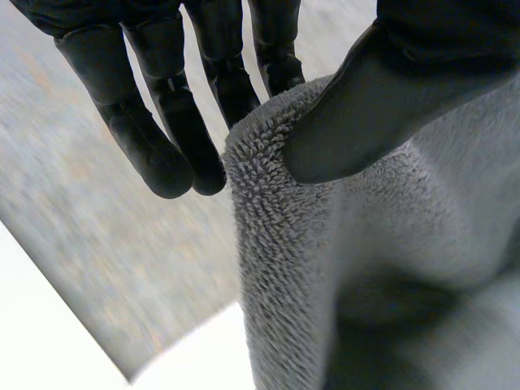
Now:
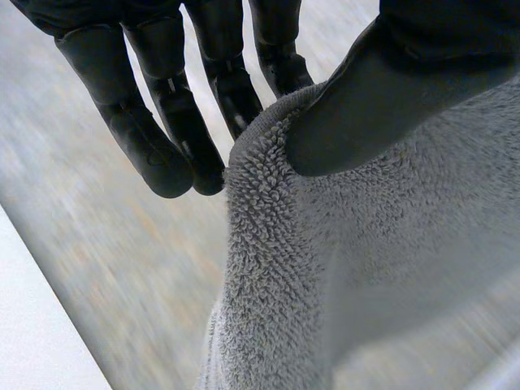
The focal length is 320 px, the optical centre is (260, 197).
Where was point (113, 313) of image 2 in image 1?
[6, 164]
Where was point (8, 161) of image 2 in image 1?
out of view
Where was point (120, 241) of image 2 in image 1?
[11, 94]
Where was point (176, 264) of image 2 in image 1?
[74, 124]
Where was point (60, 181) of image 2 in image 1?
out of view
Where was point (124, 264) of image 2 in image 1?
[17, 118]
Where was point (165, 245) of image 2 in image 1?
[62, 105]
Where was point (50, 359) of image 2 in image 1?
out of view
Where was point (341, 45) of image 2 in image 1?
out of view
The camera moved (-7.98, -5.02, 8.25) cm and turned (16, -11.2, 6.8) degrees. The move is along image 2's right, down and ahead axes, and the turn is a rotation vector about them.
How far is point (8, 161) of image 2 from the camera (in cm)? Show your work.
Match in image 1: out of view, so can't triangulate
Depth by eye ≈ 70.4 cm
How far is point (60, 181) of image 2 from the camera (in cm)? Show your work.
Match in image 1: out of view, so can't triangulate
Depth by eye ≈ 68.0 cm
